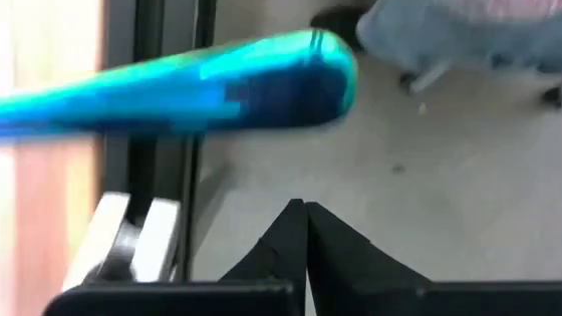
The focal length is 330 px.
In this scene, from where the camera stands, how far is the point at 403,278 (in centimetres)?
6.1

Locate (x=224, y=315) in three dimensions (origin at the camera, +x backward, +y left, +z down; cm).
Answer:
(-3.6, 0.6, 1.8)

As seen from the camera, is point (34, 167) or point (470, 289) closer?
point (470, 289)

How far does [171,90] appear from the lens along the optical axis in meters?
0.08

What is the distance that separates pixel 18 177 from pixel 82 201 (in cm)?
1.9

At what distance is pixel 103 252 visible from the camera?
3.54 inches

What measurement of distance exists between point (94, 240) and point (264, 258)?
2.15 inches

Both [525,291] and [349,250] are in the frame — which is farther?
[349,250]

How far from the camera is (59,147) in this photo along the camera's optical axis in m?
0.09

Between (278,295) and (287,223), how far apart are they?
0.175ft

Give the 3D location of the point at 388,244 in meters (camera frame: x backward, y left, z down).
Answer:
(-0.940, -0.311, 0.249)

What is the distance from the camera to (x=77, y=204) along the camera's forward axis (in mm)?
93

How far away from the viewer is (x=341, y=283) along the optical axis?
6.5 cm

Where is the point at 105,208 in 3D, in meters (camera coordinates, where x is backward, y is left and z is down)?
(-0.093, 0.051, 0.015)

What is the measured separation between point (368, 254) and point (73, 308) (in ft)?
0.18

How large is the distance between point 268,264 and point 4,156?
8.2cm

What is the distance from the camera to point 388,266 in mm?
66

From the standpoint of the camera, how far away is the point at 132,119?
0.08 metres

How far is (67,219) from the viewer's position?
93mm

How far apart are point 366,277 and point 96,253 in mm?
74

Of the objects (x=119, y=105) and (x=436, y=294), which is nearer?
(x=436, y=294)
